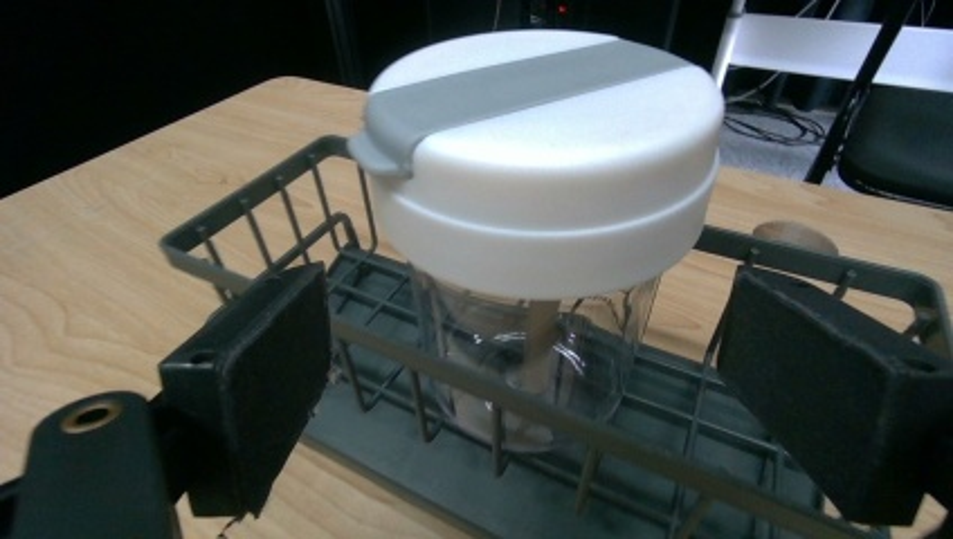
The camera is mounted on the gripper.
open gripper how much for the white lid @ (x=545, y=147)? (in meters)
0.08 meters
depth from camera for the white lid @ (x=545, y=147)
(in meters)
0.09 meters
